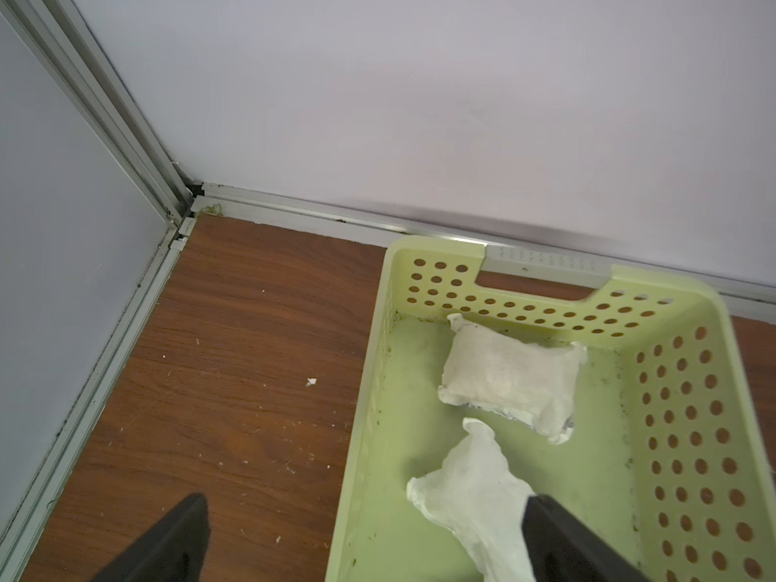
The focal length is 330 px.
Q: Gripper needs to go left or right to reach the basket at (677, 403)?
A: Right.
Q: What is the forward (approach-axis) distance from the jaw tips to the basket at (677, 403)?
A: 10.7 cm.
